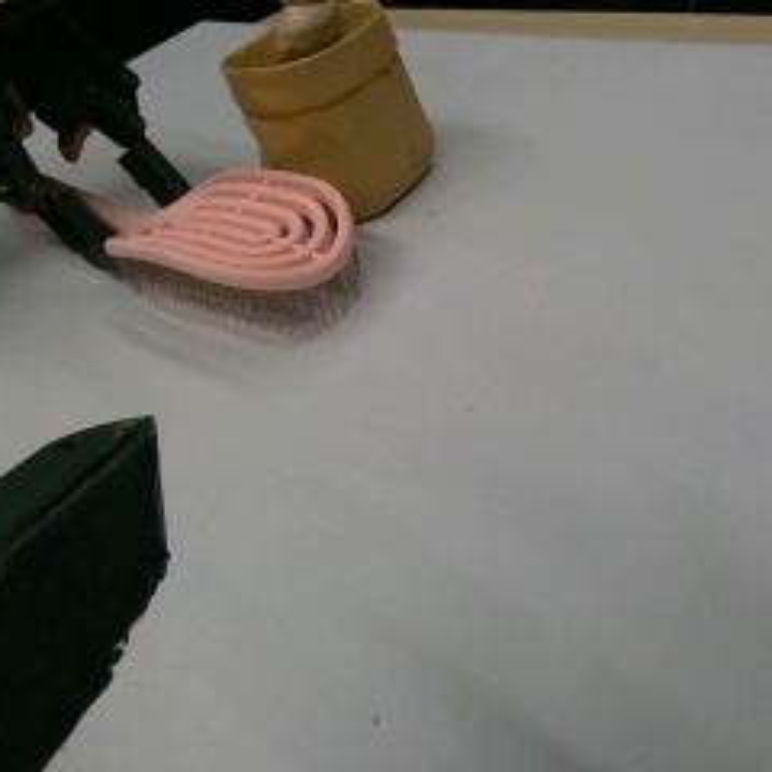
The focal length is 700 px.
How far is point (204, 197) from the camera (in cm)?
31.8
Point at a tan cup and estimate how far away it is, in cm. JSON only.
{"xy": [332, 110], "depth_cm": 29.1}
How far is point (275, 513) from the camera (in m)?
0.216
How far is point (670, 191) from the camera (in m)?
0.292
